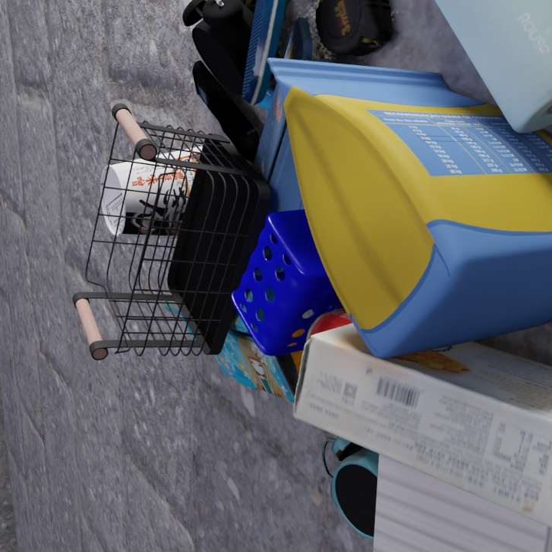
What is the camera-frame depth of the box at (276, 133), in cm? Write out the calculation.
Edge pixels: (305, 18), (269, 211)
True size across the view: about 18.7 cm
Size in the image = sqrt((305 - 269)^2 + (211 - 18)^2) = 196 px
Focal length: about 700 px
Distance from the camera = focal length * true size / size in the image = 700 * 18.7 / 196 = 66.8 cm
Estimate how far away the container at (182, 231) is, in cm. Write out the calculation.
Edge pixels: (190, 129), (141, 353)
True size across the view: about 24.3 cm
Size in the image = sqrt((190 - 141)^2 + (353 - 129)^2) = 229 px
Distance from the camera = focal length * true size / size in the image = 700 * 24.3 / 229 = 74.3 cm
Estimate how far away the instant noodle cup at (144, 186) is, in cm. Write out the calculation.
Edge pixels: (102, 191), (190, 191)
True size across the view: about 11.0 cm
Size in the image = 190 - 102 = 88 px
Distance from the camera = focal length * true size / size in the image = 700 * 11.0 / 88 = 87.5 cm
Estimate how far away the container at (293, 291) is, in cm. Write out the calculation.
Edge pixels: (258, 237), (302, 349)
True size across the view: about 11.3 cm
Size in the image = sqrt((302 - 258)^2 + (349 - 237)^2) = 120 px
Distance from the camera = focal length * true size / size in the image = 700 * 11.3 / 120 = 65.9 cm
